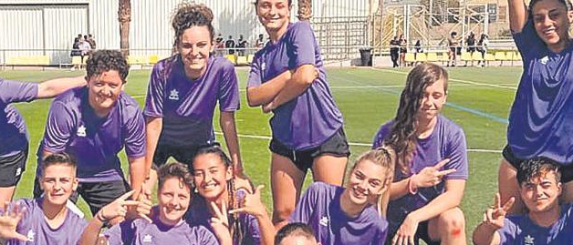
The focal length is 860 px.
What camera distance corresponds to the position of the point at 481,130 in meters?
13.9

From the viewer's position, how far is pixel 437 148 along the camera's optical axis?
4.98 meters

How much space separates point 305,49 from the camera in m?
5.30

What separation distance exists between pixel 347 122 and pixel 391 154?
1051cm

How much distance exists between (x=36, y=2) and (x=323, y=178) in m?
43.0

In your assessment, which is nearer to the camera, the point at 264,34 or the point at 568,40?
the point at 568,40

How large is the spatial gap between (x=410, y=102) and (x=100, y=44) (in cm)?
4304

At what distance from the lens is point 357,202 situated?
4547mm

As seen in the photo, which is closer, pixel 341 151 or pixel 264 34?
pixel 341 151

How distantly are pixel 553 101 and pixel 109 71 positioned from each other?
2606 millimetres

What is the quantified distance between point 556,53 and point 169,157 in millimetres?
2581

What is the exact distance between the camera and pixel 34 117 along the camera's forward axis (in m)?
16.7

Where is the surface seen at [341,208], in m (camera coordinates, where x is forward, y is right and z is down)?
(4.65, 0.30, 0.47)

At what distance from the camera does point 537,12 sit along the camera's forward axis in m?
4.85

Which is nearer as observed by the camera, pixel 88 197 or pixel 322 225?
pixel 322 225

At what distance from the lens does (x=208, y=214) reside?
5.07 meters

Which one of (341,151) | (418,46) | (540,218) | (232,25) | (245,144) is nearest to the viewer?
(540,218)

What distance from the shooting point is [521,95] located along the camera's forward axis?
4999mm

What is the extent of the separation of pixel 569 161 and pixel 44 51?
1684 inches

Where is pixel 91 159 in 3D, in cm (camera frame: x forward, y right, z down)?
(559, -129, 25)

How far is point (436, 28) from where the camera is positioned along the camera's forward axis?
41181 millimetres

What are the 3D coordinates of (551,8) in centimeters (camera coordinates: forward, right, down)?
(482, 144, -62)

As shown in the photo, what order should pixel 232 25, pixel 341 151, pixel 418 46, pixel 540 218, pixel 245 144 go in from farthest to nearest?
pixel 232 25 → pixel 418 46 → pixel 245 144 → pixel 341 151 → pixel 540 218
